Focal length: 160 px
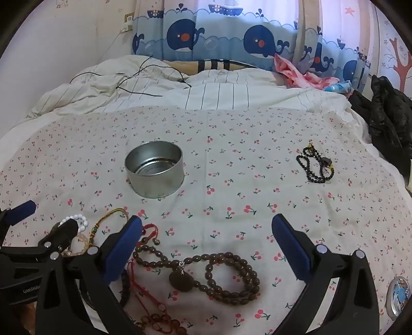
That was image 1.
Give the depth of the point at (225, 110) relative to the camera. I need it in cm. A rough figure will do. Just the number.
47
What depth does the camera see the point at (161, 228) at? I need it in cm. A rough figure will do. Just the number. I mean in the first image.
20
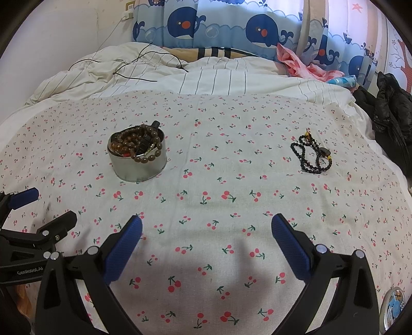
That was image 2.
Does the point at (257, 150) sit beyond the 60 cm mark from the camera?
No.
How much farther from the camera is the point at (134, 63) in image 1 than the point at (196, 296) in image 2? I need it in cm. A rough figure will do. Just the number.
59
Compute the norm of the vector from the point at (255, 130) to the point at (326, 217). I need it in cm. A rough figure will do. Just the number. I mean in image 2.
22
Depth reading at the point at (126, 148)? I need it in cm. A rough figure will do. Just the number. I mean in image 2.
21
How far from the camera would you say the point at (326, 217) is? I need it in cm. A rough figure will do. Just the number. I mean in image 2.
17
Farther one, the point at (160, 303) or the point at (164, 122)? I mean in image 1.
point at (164, 122)
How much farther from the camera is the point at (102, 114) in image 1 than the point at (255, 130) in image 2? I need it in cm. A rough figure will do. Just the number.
17
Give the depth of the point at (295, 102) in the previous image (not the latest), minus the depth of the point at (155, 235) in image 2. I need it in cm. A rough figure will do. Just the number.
35
